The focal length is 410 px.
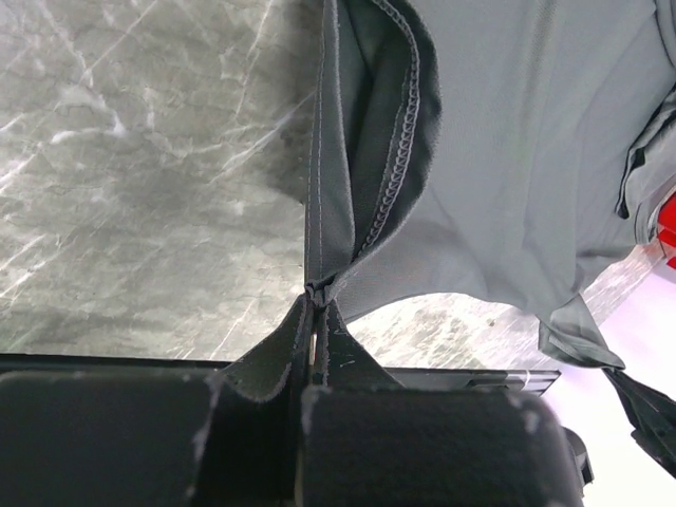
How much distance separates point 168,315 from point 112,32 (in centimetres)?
13.6

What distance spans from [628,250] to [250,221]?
1.611 feet

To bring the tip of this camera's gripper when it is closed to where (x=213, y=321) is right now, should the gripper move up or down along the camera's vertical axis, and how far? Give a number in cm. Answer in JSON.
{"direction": "down", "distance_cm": 2.0}

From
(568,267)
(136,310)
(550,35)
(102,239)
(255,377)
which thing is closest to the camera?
(255,377)

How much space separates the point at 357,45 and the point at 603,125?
0.824 ft

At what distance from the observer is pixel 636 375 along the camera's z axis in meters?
0.73

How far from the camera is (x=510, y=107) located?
9.76 inches

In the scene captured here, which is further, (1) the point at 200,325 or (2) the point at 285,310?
(2) the point at 285,310

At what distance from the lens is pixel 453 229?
297 millimetres

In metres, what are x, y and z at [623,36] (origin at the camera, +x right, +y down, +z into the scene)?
(0.188, -0.144, 0.268)

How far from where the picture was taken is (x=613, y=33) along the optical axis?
26.1 centimetres

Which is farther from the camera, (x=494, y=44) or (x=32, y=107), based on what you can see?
(x=494, y=44)

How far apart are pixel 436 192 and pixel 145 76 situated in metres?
0.18

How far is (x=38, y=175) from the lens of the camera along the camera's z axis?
0.489ft

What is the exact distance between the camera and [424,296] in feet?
1.13

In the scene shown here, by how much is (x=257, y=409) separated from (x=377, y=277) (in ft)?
0.76

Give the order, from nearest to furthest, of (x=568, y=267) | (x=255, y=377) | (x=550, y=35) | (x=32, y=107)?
1. (x=255, y=377)
2. (x=32, y=107)
3. (x=550, y=35)
4. (x=568, y=267)

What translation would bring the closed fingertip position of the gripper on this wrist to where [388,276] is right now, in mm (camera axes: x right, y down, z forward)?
(41, -4, 129)

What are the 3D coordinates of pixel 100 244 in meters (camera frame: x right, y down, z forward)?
(-0.101, -0.005, 0.177)

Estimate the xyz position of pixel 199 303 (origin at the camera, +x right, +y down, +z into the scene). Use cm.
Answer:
(-7.5, 2.6, 22.6)

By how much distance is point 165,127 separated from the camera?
0.16 metres

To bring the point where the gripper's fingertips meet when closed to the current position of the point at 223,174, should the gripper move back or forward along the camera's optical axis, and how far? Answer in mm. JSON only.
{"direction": "forward", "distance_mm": 37}

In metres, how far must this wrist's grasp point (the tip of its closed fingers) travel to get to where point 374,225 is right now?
0.04

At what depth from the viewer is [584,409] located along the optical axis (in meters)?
0.78

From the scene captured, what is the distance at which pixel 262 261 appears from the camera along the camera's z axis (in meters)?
0.23

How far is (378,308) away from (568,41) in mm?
209

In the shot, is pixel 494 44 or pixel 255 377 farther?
pixel 494 44
